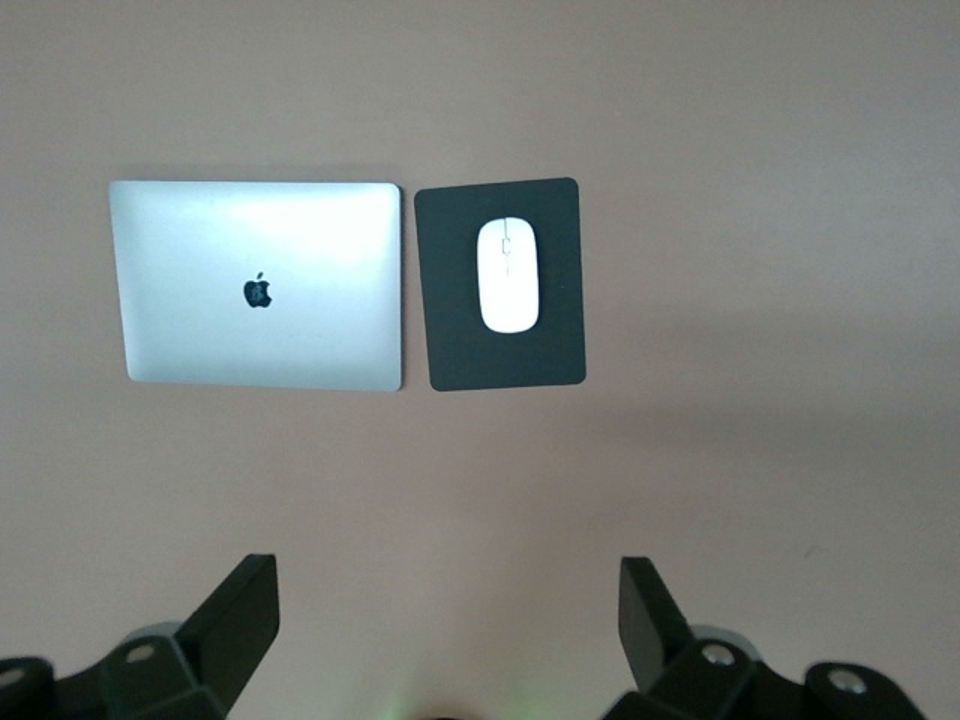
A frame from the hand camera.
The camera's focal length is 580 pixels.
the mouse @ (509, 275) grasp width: 6.0 cm.
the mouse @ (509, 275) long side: 11.4 cm.
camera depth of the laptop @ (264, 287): 60.2 cm.
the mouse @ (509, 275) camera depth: 57.8 cm.
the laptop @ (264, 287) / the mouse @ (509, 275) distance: 25.4 cm.
